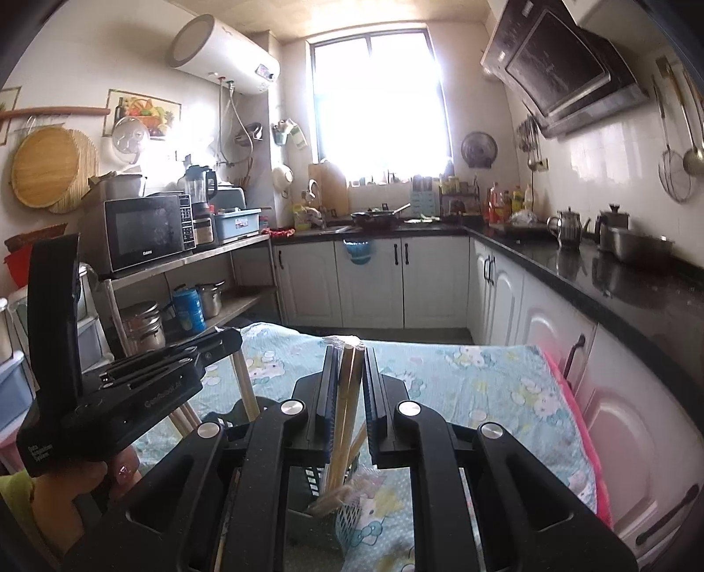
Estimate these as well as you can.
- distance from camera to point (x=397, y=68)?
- Its depth is about 1.76 m.
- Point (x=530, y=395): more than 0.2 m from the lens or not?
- yes
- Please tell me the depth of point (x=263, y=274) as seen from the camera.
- Roughly 1.80 m from the viewpoint.
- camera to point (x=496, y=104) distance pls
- About 1.55 m from the camera.
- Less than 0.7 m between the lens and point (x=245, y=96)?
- no
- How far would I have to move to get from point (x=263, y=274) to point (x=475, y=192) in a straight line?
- About 1.65 m.
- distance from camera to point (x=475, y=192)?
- It's about 1.75 m away.
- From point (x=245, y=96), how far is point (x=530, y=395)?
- About 2.47 m apart.
